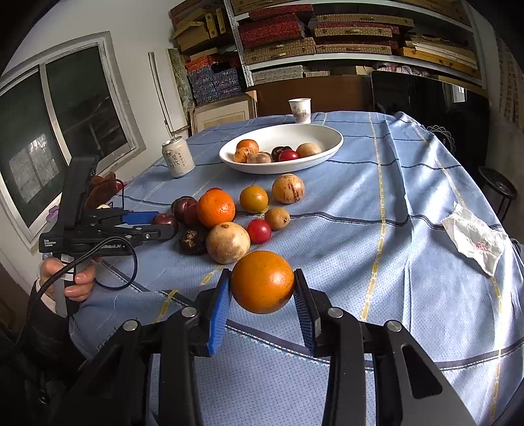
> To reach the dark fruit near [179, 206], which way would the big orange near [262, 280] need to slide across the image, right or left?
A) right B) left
B
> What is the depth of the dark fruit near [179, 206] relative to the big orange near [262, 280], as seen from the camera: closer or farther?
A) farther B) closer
A
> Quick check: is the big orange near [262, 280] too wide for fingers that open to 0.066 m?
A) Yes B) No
B
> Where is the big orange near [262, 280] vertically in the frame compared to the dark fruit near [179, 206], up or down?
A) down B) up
A
